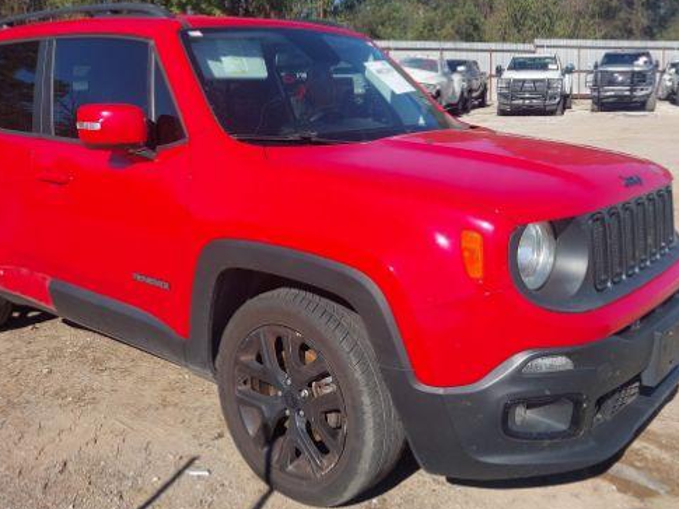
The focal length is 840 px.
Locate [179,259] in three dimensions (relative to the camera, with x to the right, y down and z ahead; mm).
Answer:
(-645, 20, 3378)

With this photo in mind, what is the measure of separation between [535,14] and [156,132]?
159 feet

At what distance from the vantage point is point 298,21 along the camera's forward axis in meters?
4.33

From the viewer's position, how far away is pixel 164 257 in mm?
3451

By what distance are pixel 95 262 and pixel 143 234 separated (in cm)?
42

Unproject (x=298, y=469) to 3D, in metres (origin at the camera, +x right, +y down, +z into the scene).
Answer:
(-0.15, 0.81, 3.17)

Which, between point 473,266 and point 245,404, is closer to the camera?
point 473,266

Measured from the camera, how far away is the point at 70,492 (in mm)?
3273

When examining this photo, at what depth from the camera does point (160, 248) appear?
3.46m

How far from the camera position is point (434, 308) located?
2627mm

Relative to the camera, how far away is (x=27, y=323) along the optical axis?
5.30 m

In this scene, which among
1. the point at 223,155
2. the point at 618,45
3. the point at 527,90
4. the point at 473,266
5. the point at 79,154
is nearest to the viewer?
the point at 473,266

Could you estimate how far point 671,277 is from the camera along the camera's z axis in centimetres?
333

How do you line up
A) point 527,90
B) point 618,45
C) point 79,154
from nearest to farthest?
point 79,154 < point 527,90 < point 618,45

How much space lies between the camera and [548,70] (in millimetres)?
25266

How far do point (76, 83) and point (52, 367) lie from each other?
5.16ft

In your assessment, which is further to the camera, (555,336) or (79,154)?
(79,154)

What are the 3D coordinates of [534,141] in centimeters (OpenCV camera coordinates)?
(87, -51, 381)

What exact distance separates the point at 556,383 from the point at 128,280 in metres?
1.91

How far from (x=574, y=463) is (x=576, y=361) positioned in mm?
375

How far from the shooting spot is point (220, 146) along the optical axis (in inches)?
130

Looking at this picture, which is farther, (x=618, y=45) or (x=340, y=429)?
(x=618, y=45)

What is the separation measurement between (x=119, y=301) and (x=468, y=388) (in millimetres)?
1790
